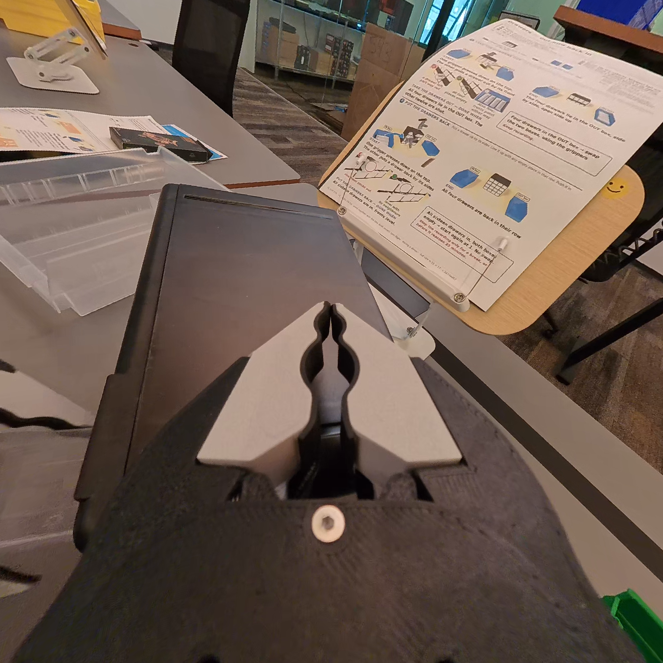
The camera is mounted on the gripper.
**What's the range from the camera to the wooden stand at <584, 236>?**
30.8cm.

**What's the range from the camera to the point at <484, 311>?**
32.4cm.

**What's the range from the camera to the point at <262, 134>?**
276.4cm.

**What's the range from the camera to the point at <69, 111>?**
66.8cm.

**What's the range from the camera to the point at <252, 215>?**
24.2cm.

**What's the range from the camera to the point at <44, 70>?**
75.4cm.

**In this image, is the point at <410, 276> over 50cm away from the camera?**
No.

